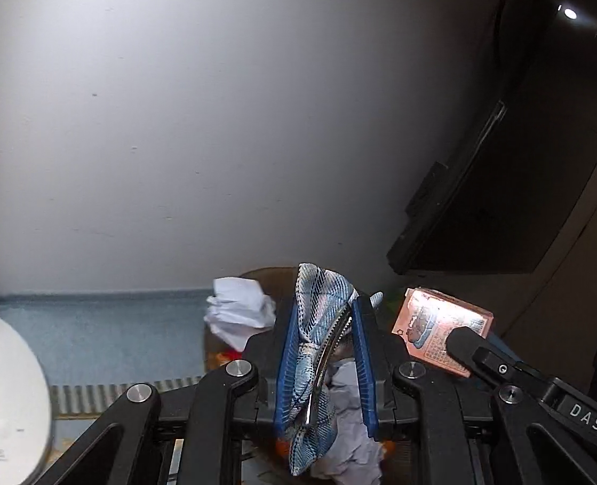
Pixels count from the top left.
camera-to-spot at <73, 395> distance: 7.3 inches
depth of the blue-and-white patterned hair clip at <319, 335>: 4.5 inches
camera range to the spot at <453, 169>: 10.4 inches
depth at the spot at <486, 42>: 12.8 inches
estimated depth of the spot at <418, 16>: 10.1 inches
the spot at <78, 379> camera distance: 7.9 inches
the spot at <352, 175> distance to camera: 14.0 inches
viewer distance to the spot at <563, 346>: 40.3 inches
